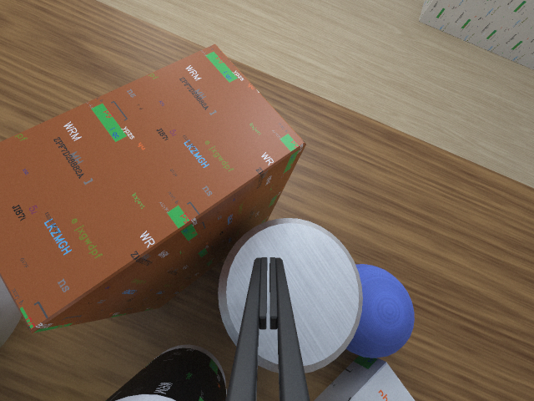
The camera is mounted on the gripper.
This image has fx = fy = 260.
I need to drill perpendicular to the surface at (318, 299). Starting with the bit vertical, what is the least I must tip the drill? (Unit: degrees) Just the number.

0

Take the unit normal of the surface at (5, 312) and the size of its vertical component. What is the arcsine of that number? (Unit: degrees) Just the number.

6

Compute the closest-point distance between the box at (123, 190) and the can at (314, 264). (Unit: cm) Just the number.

0.8

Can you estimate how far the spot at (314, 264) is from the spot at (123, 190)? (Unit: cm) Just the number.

9.3

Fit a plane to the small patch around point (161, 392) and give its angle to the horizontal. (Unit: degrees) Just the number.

90

